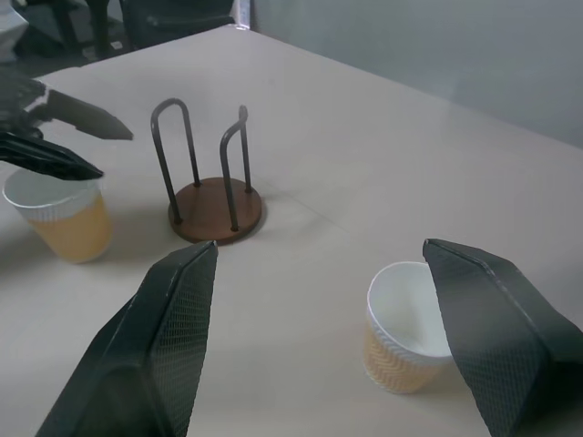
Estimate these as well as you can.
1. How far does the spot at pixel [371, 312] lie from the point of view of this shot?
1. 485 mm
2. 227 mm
2
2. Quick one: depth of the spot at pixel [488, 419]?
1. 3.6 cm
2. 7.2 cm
2
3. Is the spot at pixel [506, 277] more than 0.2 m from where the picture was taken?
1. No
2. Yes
1
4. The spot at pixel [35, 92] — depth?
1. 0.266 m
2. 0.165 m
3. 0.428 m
1
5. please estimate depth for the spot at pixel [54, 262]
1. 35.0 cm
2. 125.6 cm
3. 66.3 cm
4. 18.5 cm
1
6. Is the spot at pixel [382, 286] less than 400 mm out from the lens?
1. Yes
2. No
1
